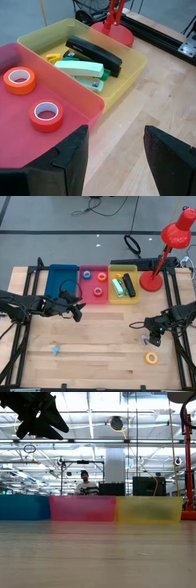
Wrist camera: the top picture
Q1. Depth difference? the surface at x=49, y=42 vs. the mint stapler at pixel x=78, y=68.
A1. 97 millimeters

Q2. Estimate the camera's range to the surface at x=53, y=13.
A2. 2637 millimeters

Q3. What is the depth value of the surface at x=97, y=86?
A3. 412 millimeters

